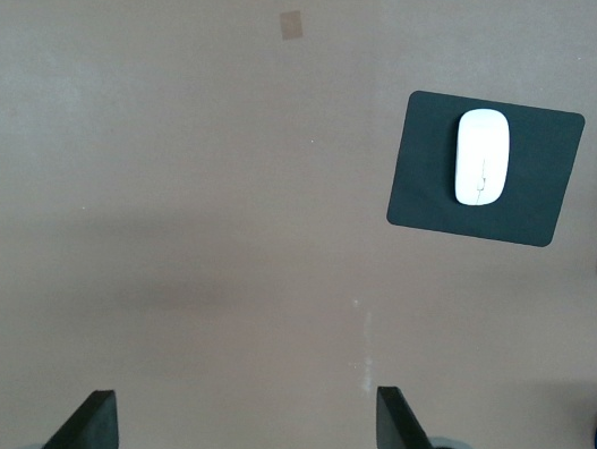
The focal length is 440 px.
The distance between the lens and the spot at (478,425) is 0.61m.
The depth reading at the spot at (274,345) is 0.59m.
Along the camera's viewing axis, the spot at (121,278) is 0.58m out.
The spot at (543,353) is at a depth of 0.59m.
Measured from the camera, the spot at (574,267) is 0.57m away.
